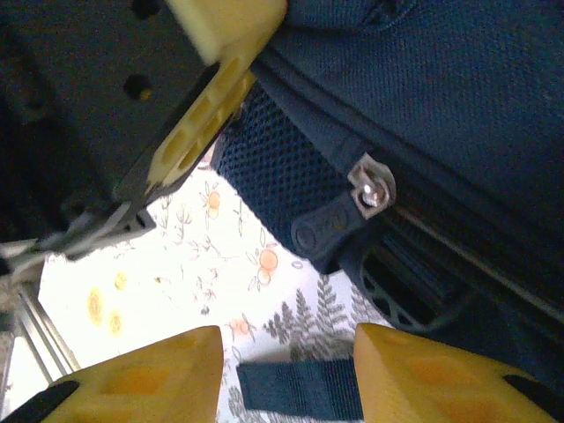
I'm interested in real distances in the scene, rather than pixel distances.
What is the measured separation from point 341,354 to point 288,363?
0.093 feet

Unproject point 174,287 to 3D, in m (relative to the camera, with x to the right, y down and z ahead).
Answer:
(-0.078, 0.054, 0.243)

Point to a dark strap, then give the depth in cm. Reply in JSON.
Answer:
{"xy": [300, 387], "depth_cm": 16.4}

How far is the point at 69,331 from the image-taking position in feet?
1.162

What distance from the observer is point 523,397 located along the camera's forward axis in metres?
0.058

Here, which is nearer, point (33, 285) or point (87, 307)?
point (87, 307)

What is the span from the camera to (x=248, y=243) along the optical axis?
20.0 centimetres

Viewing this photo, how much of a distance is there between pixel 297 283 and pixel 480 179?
0.118m

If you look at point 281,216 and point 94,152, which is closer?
point 94,152

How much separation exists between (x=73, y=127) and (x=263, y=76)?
5.3 centimetres

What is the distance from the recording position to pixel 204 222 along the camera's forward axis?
22.5 cm

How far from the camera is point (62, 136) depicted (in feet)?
0.260

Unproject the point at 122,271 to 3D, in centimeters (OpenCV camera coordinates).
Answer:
(-13.7, 5.1, 29.0)

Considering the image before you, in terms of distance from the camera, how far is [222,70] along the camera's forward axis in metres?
0.084

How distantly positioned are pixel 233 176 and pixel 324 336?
0.286 ft

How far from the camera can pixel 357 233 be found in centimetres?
10.8

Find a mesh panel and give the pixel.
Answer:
(273, 167)

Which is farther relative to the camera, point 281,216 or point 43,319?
point 43,319

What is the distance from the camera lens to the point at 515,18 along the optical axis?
6.6 cm
